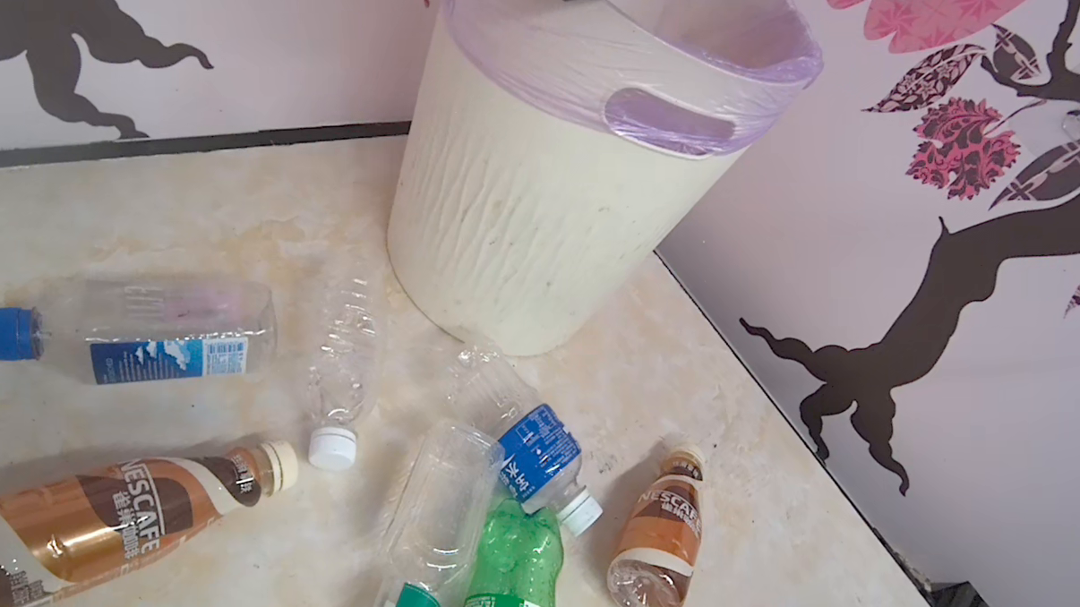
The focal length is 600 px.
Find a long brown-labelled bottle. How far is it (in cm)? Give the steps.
Position in the image: (124, 529)
Endpoints: (127, 461), (155, 560)
Size in the image = sqrt((155 - 127)^2 + (560 - 461)^2) = 103 px
Physical size ≈ 5.3 cm
Distance = focal length * physical size / size in the image = 600 * 5.3 / 103 = 30.9 cm
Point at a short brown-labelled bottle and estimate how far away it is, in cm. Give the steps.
Position in the image: (658, 536)
Endpoints: (625, 521), (700, 545)
Size in the image = sqrt((700 - 625)^2 + (545 - 521)^2) = 79 px
Physical size ≈ 5.8 cm
Distance = focal length * physical size / size in the image = 600 * 5.8 / 79 = 44.1 cm
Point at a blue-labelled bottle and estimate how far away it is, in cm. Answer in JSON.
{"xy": [542, 463], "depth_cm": 45.0}
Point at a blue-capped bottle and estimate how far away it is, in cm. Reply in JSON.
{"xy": [144, 342], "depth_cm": 37.7}
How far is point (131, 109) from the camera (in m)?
0.532
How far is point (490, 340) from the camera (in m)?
0.546
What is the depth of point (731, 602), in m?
0.520
